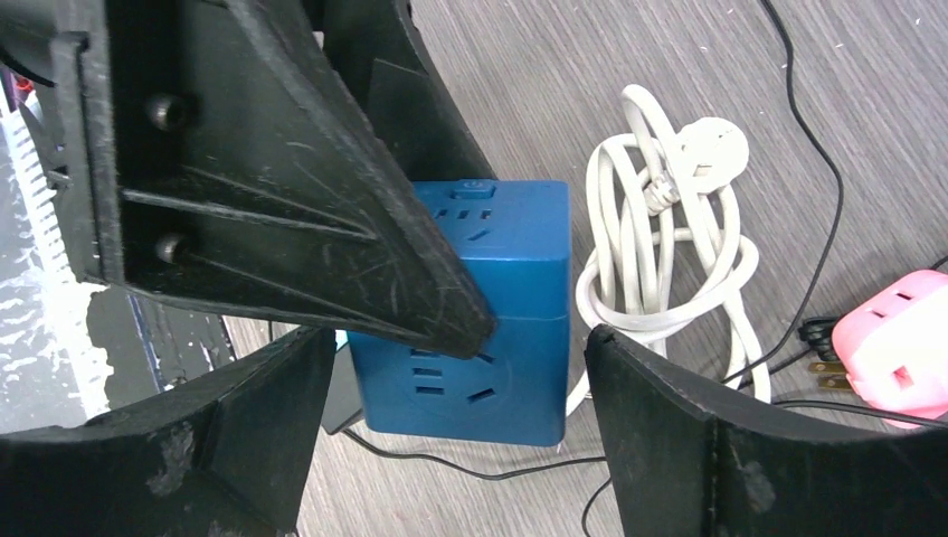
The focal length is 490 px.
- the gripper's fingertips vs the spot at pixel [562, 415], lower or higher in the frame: higher
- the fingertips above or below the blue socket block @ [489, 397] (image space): above
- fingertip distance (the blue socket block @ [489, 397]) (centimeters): 2.8
